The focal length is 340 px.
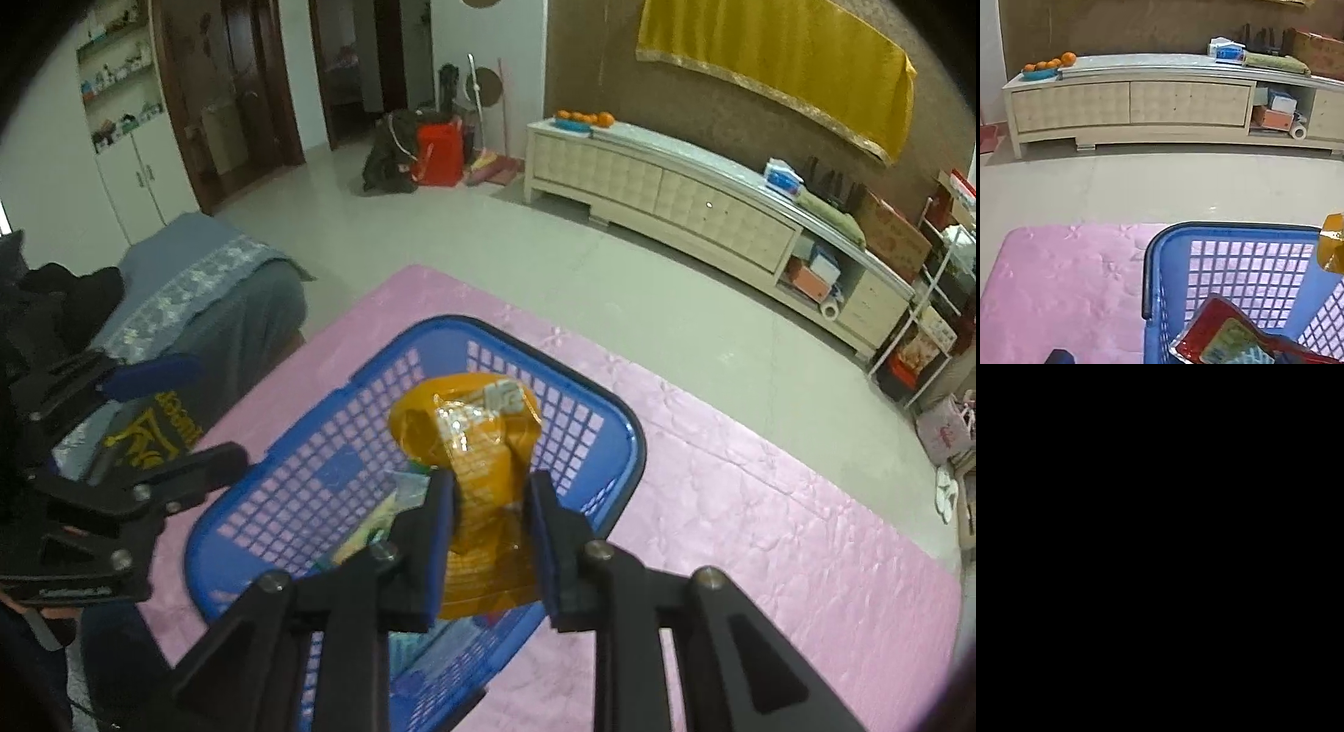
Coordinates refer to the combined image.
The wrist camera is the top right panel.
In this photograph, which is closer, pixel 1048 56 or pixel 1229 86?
pixel 1229 86

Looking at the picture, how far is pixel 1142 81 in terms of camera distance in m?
1.449

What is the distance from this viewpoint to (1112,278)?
0.391 m

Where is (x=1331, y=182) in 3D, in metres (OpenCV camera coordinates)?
(0.793, -0.030, 1.467)

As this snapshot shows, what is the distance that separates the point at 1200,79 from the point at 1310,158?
0.696 metres

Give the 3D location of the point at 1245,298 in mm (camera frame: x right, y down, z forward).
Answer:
(81, 109, 303)

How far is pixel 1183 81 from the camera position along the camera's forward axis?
4.792ft

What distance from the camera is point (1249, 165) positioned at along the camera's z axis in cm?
153.1

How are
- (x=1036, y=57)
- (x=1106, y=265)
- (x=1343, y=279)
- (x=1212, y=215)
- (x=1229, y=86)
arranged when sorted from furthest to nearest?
1. (x=1036, y=57)
2. (x=1229, y=86)
3. (x=1212, y=215)
4. (x=1106, y=265)
5. (x=1343, y=279)

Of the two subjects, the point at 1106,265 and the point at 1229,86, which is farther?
the point at 1229,86

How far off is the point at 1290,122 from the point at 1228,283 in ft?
4.863

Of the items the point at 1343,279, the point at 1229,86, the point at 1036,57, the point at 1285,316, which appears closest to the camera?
the point at 1343,279

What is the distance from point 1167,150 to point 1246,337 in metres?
1.357

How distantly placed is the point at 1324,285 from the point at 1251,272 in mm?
71

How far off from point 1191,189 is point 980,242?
0.834 m

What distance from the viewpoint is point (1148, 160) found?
153.7cm

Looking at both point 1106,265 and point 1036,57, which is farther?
point 1036,57

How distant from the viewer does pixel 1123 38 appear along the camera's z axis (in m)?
1.683

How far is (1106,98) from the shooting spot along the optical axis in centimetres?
147.7

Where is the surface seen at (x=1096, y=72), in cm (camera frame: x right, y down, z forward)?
(-27.5, -48.5, 140.7)

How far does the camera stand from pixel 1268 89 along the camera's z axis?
1.553 m

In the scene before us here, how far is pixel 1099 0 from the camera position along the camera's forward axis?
155.5cm

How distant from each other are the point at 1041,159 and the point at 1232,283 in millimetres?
1440
